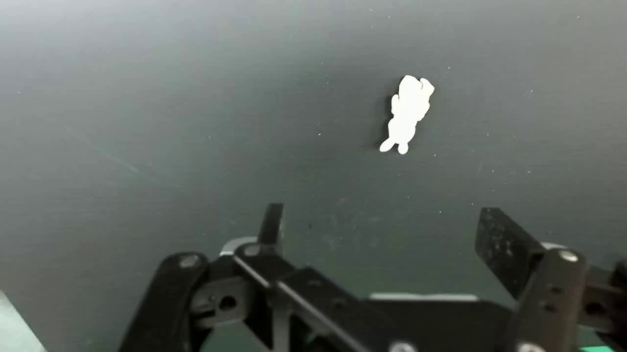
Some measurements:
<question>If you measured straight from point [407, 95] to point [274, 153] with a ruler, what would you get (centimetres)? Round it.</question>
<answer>19 cm.</answer>
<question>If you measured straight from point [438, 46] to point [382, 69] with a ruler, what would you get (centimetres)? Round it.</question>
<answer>7 cm.</answer>
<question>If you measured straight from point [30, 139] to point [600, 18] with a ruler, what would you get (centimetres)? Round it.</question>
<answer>71 cm.</answer>
